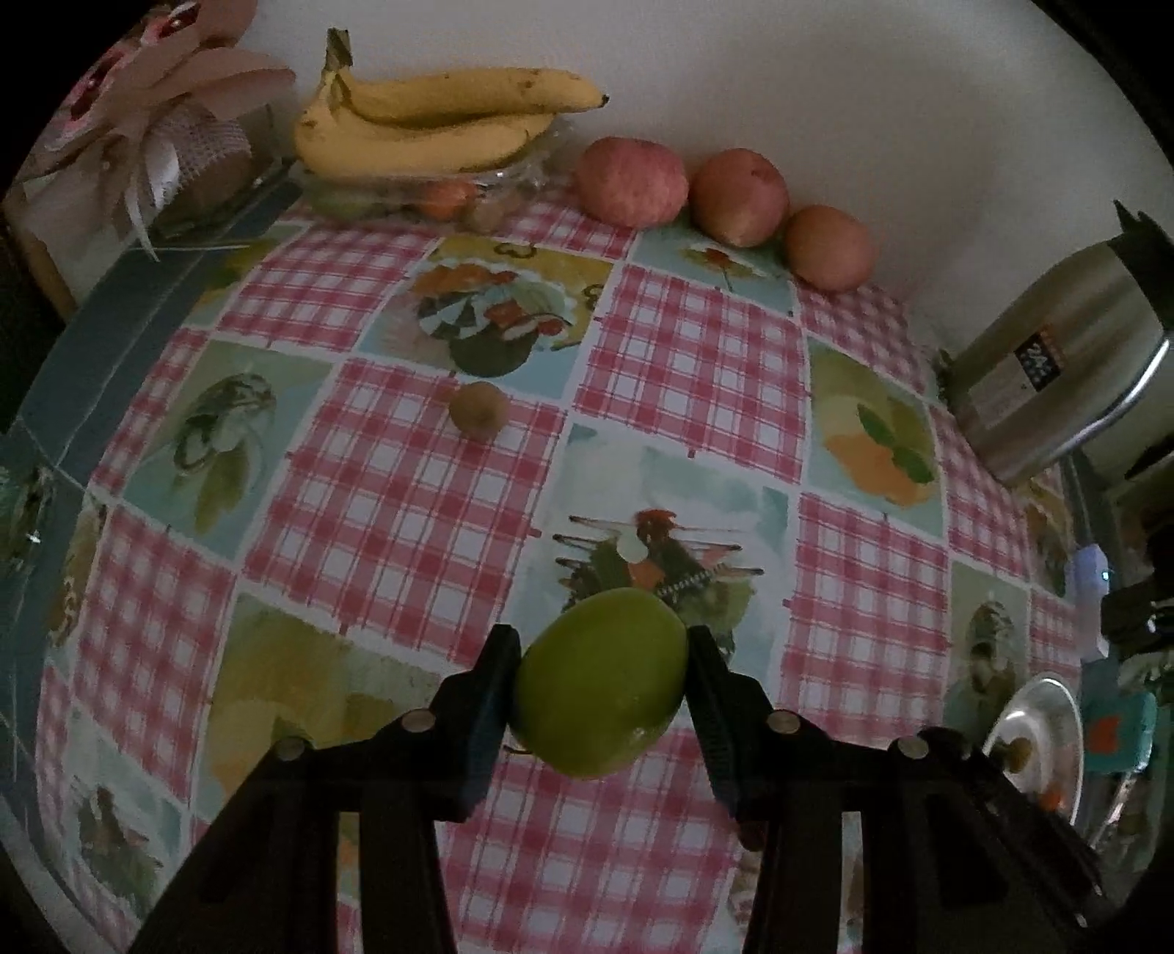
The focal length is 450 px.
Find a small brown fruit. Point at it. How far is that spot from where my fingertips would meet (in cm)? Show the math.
Where the fingertips would meet: at (593, 634), depth ≈ 13.1 cm
Small brown fruit: at (479, 409), depth ≈ 18.2 cm
Forward = object depth - fingertip depth = 18.2 - 13.1 = 5.1 cm
Right of the fingertips ≈ -4.8 cm
Down from the fingertips ≈ -8.0 cm
Total distance = √(forward² + right² + down²) = √(5.1² + (-4.8)² + (-8.0)²) = 10.6 cm
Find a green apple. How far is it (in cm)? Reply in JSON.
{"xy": [600, 679], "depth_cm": 8.8}
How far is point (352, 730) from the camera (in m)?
0.147
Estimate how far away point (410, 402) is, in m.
0.199
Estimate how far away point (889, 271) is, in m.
0.298
